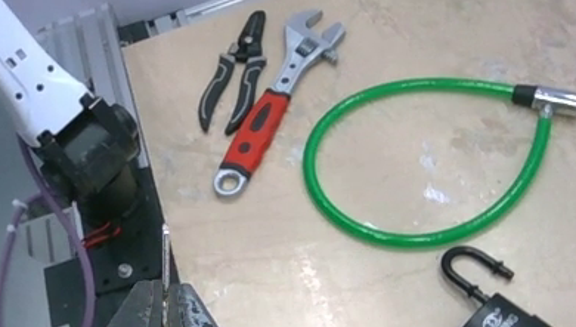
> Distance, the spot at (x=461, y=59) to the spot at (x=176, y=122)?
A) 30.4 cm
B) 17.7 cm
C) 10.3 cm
A)
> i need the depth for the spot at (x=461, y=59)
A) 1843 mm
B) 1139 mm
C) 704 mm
C)
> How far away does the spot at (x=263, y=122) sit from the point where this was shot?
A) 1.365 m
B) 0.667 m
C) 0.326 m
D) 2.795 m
B)
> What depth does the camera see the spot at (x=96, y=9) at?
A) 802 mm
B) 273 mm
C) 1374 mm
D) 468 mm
A)
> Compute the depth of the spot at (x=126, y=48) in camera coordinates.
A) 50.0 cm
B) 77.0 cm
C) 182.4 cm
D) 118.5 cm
B)
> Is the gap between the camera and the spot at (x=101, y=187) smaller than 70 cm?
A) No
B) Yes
B)
